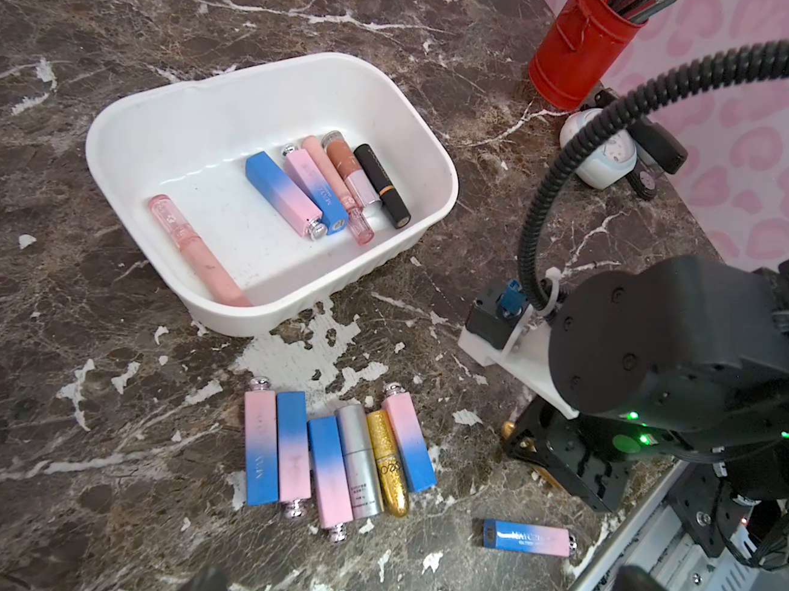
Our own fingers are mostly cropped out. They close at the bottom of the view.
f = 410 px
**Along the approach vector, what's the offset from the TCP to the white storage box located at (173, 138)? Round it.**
27 centimetres

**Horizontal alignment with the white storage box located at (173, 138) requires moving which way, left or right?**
Left

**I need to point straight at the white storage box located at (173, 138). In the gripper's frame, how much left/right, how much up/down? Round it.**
18 centimetres left, 9 centimetres up

